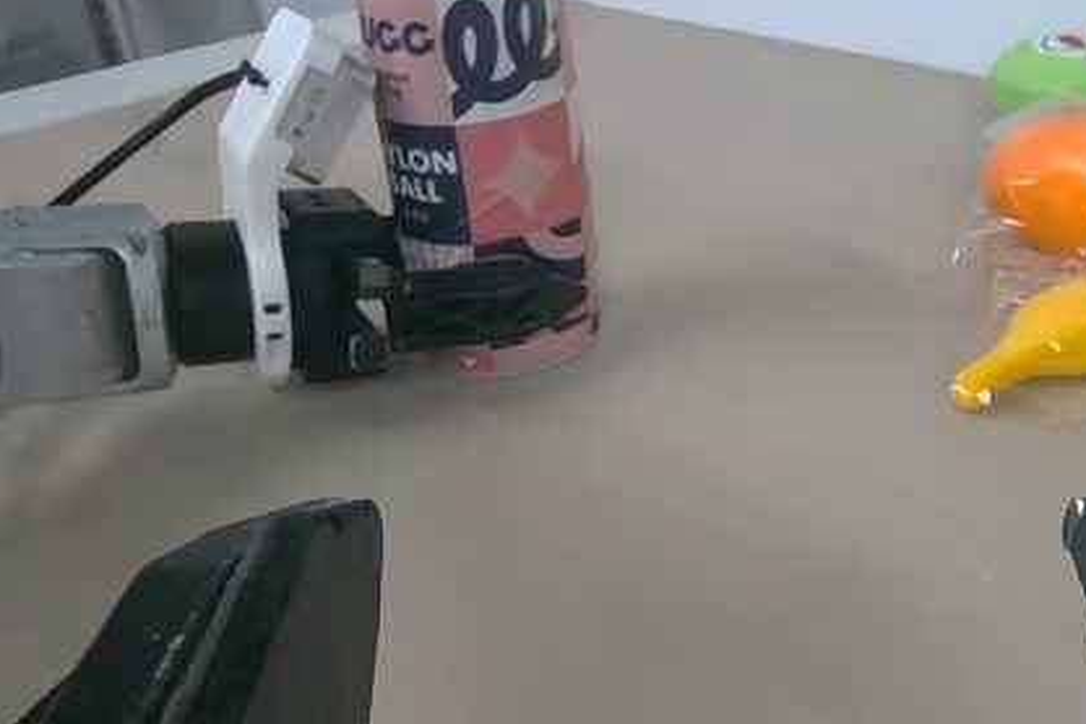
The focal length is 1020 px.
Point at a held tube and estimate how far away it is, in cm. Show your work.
Location: (472, 136)
Opposite edges: (383, 150), (577, 126)
Size in the image = √((577 − 383)² + (150 − 126)²) = 195 px
Real size ≈ 6.7 cm
Distance from the camera = focal length × real size / size in the image = 1020 × 6.7 / 195 = 35.0 cm
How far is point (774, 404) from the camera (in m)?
0.347
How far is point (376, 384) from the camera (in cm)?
36.9
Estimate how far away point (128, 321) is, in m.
0.317
